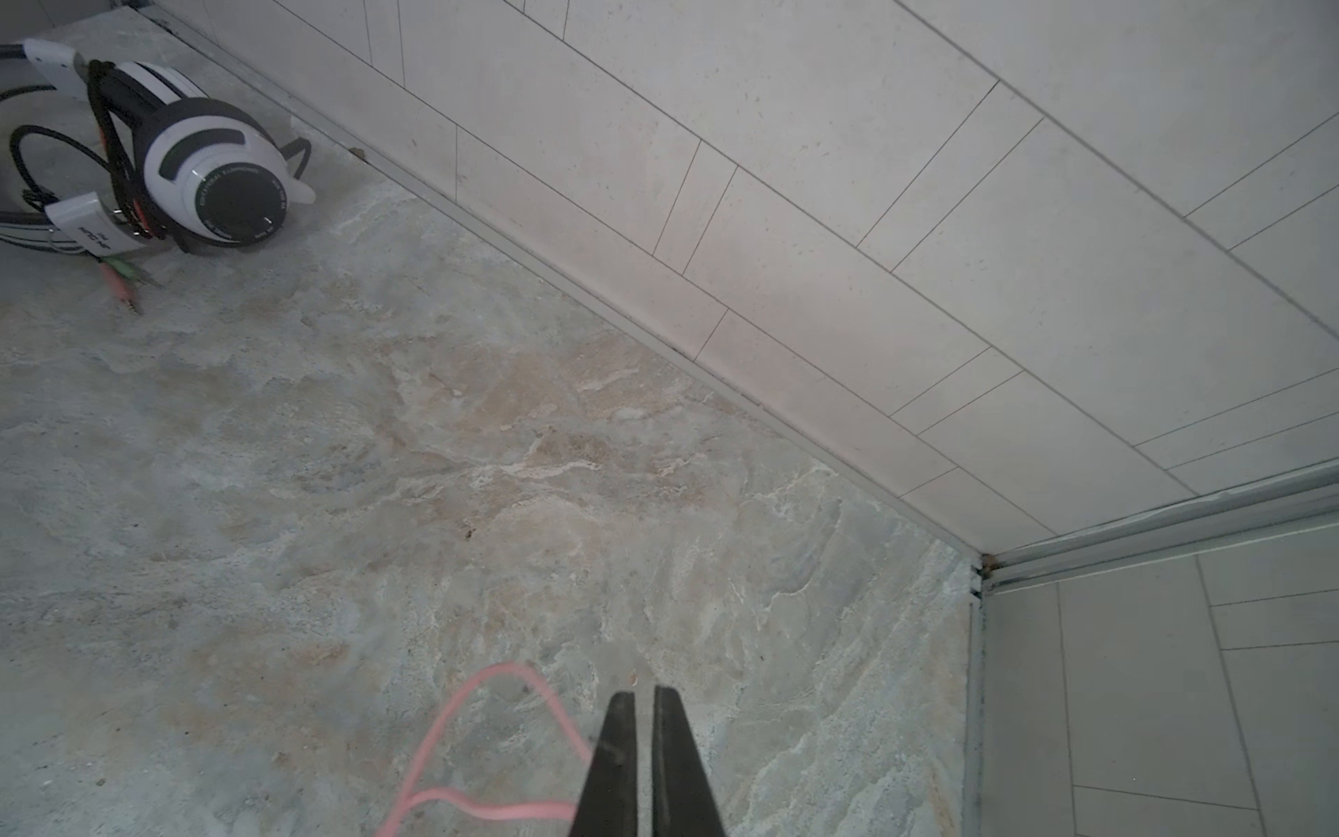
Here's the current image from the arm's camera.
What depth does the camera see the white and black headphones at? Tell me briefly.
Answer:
Estimated at 35.3 centimeters.
